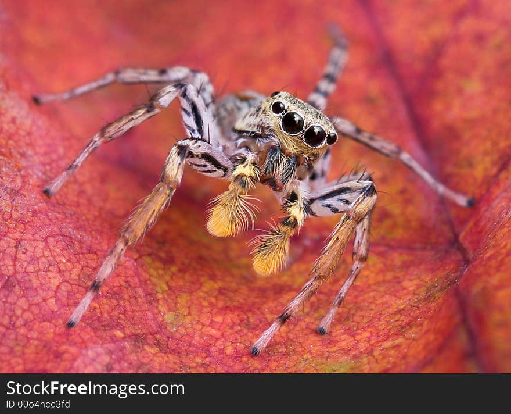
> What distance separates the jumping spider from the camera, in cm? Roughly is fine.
2
